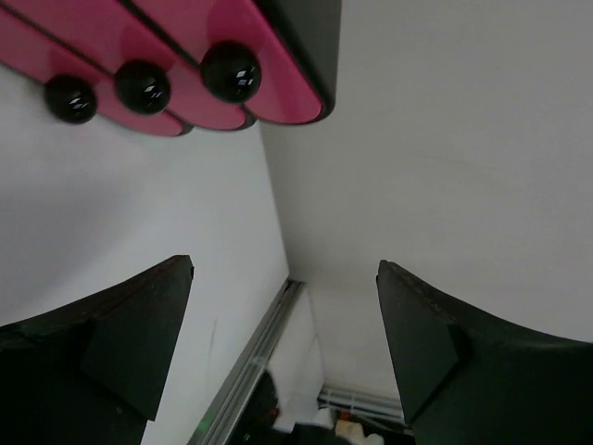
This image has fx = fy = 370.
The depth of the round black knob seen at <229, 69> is 6.9 inches.
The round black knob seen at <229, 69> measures 1.2 inches across.
